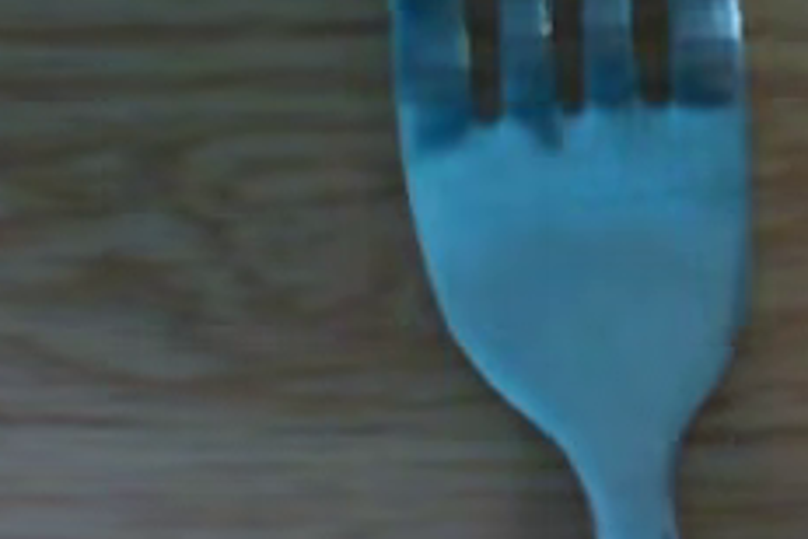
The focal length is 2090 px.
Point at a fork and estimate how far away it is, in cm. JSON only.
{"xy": [585, 232], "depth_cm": 16.4}
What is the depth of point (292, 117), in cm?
16.9
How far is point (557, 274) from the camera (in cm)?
16.3
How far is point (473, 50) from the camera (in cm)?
16.9
